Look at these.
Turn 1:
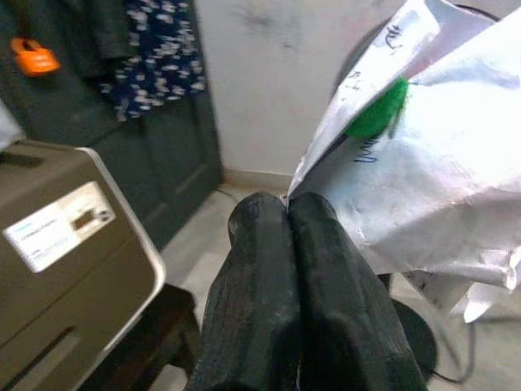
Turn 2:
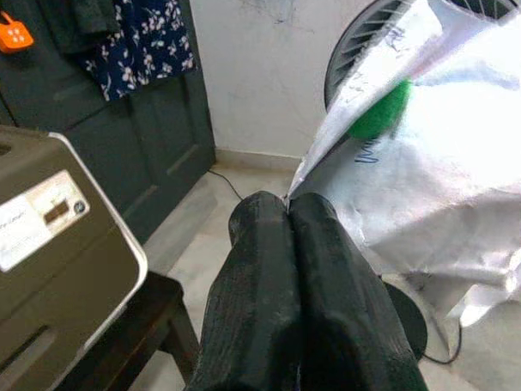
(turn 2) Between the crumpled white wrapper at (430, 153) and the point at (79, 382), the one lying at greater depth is the point at (79, 382).
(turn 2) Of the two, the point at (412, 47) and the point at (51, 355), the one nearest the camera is the point at (412, 47).
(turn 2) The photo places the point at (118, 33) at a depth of 0.919 m.
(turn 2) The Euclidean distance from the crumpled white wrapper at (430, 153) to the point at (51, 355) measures 0.380 m.
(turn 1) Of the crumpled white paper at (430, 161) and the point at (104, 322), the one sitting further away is the point at (104, 322).
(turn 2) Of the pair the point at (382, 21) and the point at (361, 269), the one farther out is the point at (382, 21).
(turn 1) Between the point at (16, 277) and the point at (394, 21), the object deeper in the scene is the point at (16, 277).
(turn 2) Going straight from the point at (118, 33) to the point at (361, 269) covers 1.041 m.
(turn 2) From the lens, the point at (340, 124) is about 0.091 m away.
